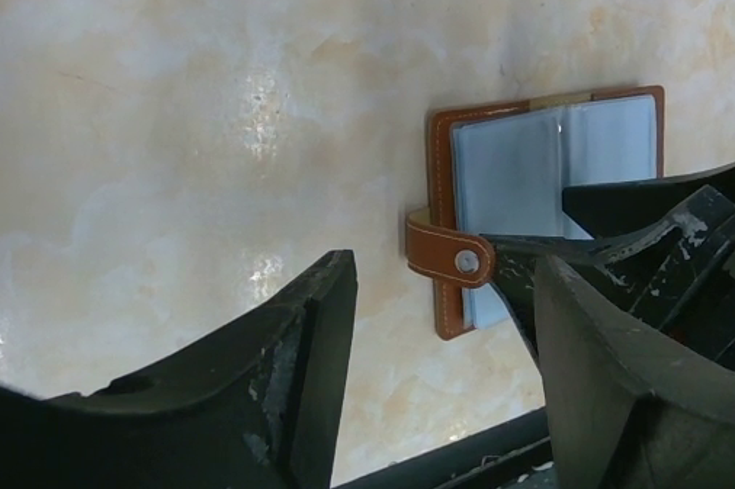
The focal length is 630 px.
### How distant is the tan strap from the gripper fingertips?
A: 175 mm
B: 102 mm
B

